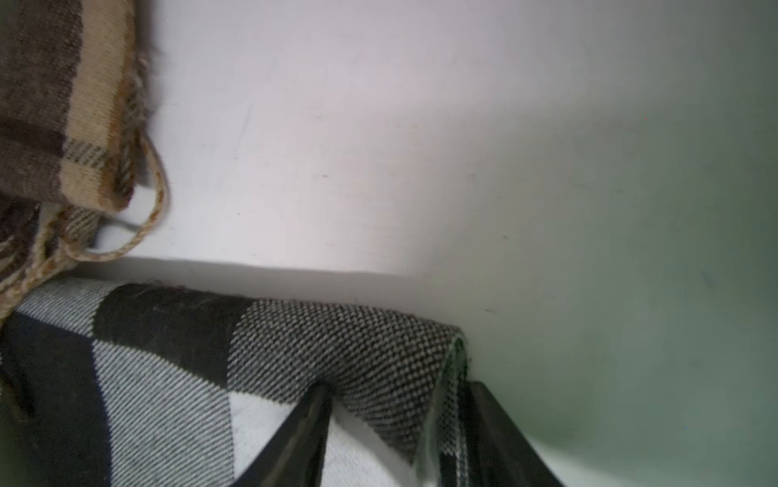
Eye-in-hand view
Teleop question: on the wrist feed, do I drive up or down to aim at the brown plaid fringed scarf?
Up

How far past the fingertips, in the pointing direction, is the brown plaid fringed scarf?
Approx. 1.7 in

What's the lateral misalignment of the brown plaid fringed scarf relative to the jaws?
4.7 in left

